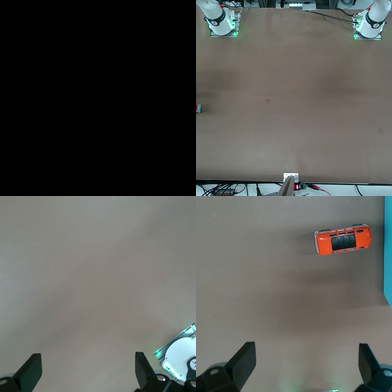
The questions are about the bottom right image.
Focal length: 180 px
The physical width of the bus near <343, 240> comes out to 50 mm.
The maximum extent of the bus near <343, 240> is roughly 116 mm.
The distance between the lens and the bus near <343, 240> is 355 mm.
